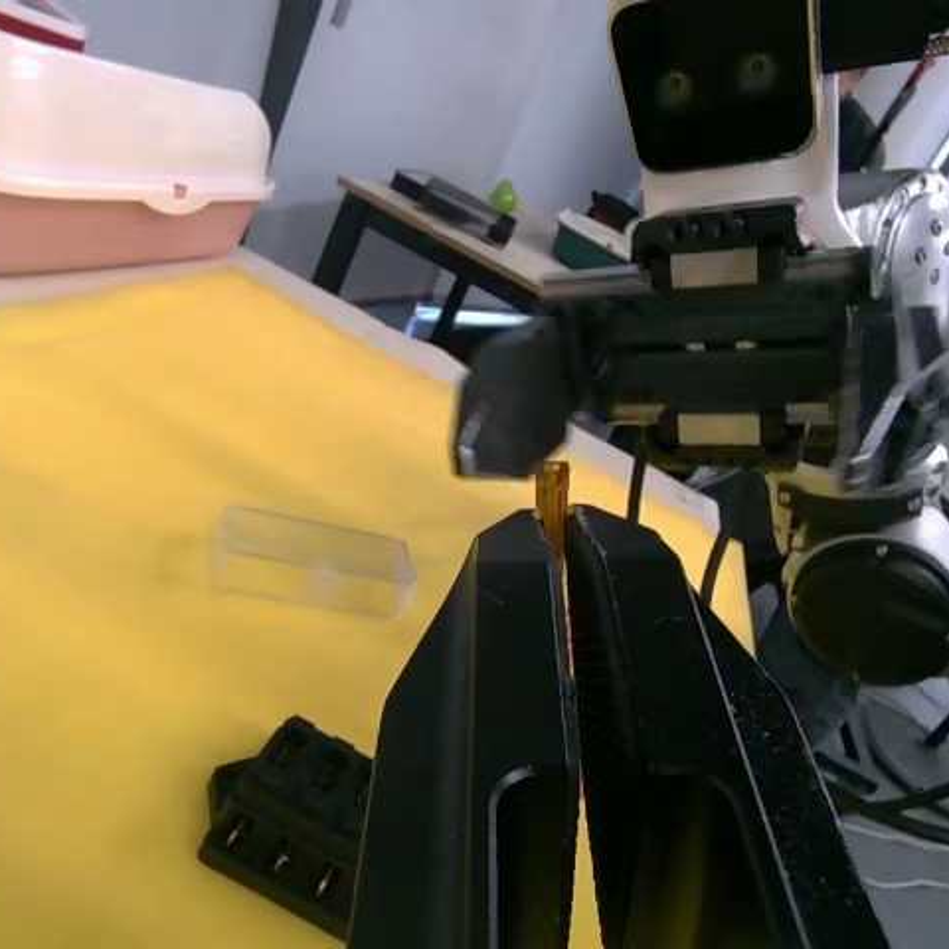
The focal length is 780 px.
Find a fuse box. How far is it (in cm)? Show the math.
Position in the image: (285, 801)
Opposite edges: (272, 900), (299, 718)
Span in the image = √((299 − 272)² + (900 − 718)²) = 184 px
Actual span ≈ 5.2 cm
Depth = focal length × actual span / span in the image = 780 × 5.2 / 184 = 22.0 cm
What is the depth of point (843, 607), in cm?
32.7
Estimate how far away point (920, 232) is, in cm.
26.2
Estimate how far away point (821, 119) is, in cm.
16.4
